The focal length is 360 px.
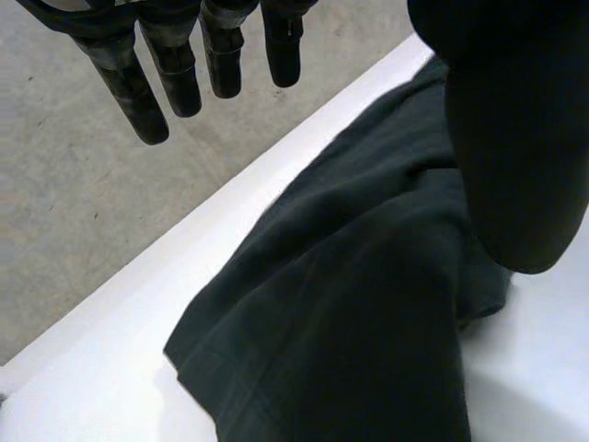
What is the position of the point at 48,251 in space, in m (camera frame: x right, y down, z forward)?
(-0.410, 0.046, 0.595)

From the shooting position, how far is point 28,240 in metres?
0.58

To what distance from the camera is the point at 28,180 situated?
1.856 ft

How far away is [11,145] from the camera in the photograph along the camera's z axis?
0.55 m

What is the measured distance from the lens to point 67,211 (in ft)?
1.96

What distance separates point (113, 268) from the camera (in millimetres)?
645

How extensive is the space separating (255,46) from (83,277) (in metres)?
0.53

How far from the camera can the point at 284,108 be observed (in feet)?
2.48

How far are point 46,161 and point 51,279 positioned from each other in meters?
0.20

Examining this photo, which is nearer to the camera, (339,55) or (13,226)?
(13,226)

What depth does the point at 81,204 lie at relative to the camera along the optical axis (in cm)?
60.6

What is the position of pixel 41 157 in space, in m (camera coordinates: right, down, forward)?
(-0.403, -0.107, 0.569)

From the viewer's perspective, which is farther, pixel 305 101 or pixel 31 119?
pixel 305 101

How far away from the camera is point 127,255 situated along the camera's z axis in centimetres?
65.3

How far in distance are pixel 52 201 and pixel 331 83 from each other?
0.59m

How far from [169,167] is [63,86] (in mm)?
202

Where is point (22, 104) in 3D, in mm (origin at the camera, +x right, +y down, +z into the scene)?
(-416, -182, 546)

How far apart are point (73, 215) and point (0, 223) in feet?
0.32

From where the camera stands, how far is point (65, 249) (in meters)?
0.61

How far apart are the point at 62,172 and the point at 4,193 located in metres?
0.09
